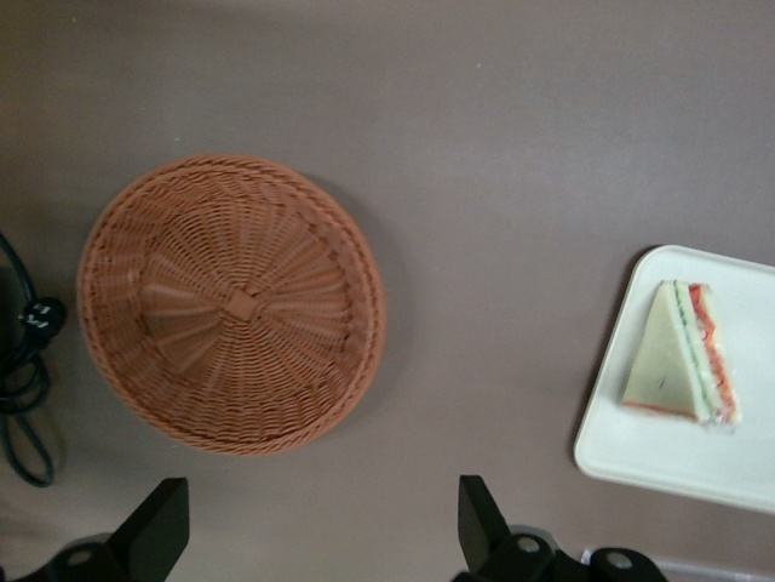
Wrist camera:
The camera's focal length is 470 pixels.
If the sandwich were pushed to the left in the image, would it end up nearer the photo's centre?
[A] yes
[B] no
[A] yes
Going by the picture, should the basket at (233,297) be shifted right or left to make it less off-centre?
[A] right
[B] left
[A] right
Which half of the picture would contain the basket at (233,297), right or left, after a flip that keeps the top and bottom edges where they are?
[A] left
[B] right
[B] right
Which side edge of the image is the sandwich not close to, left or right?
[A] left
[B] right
[A] left
